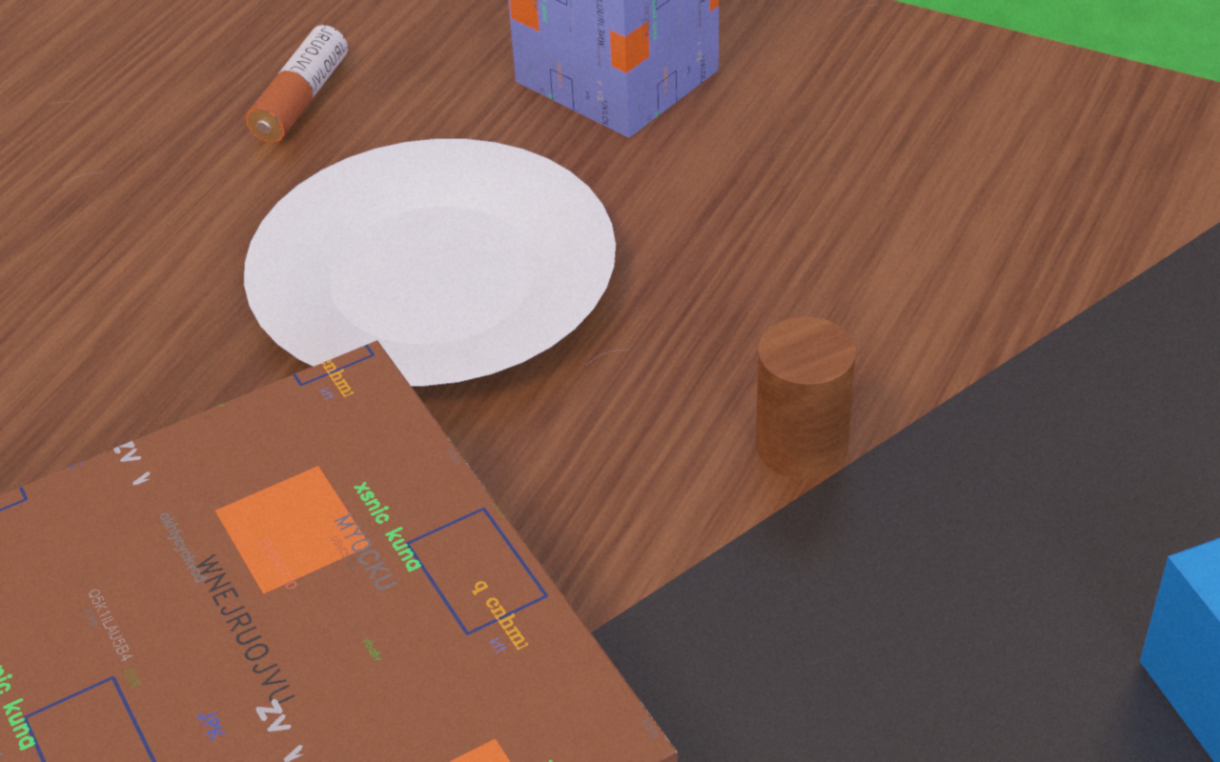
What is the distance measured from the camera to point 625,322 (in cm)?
73.4

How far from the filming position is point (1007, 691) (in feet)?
1.985

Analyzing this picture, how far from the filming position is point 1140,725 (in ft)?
1.950

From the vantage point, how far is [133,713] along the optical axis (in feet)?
1.794

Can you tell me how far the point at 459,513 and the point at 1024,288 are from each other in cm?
26.6

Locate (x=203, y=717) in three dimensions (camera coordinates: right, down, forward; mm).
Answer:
(-118, 97, 545)

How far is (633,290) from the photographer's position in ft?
2.449

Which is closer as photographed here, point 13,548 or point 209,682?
point 209,682

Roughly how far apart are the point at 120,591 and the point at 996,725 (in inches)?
10.90

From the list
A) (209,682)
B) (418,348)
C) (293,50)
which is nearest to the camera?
(209,682)

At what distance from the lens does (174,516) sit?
0.600 m

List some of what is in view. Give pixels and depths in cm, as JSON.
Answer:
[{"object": "battery", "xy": [296, 84], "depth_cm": 82.4}, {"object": "plate", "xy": [432, 258], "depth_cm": 75.8}]

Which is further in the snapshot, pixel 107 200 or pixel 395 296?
pixel 107 200

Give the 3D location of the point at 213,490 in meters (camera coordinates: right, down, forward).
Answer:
(-0.128, 0.035, 0.607)

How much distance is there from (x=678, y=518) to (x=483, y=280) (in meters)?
0.144

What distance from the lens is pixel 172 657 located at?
56.1cm

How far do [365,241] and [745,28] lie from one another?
0.719 ft

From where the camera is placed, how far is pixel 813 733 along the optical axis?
0.597 meters
